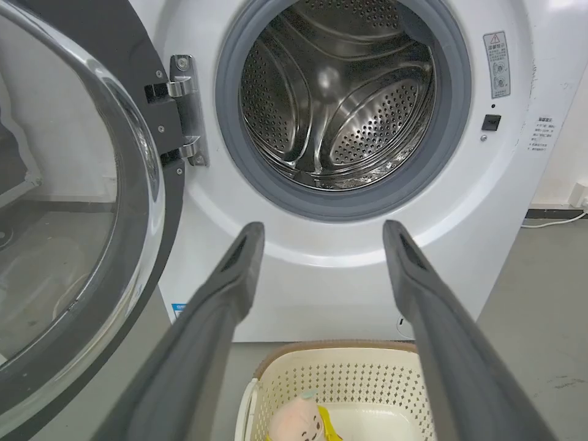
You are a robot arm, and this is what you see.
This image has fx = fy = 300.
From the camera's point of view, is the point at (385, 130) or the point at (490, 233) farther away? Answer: point at (385, 130)
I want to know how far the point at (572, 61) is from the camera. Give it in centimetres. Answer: 31.2
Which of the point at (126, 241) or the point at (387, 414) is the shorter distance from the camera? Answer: point at (126, 241)
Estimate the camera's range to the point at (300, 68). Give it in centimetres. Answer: 69.0
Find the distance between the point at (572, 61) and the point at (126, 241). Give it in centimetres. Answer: 54.5
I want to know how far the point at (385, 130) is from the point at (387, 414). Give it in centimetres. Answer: 61.7
